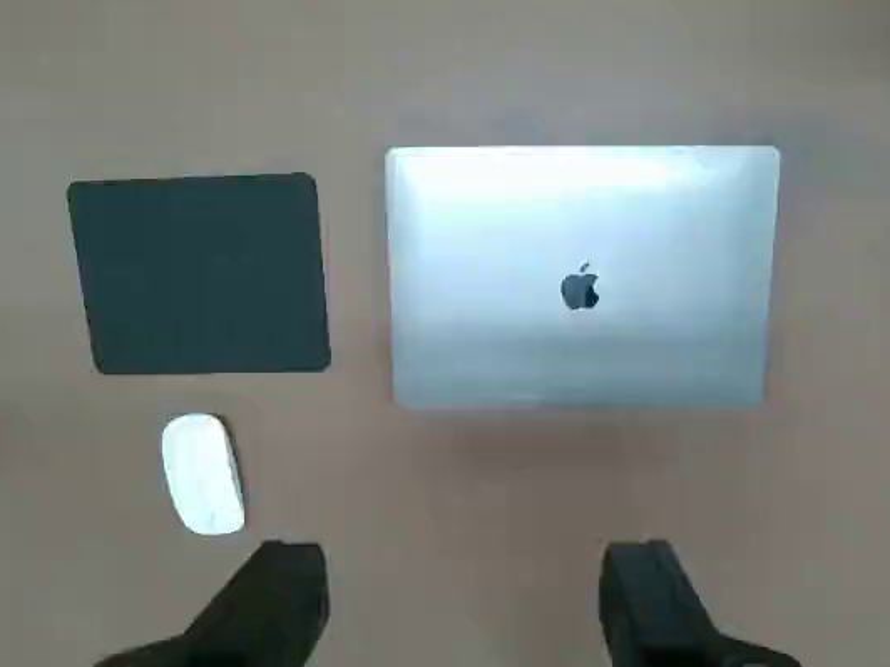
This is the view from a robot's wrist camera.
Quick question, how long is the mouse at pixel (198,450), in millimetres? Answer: It comes to about 111mm.
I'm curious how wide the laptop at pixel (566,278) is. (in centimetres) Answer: roughly 20.7cm
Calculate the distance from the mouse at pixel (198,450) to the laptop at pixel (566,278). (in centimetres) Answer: Close to 34.2cm.
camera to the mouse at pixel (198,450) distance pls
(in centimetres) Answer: About 54.7cm from the camera.
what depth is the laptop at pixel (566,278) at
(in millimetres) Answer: It's roughly 520mm from the lens.
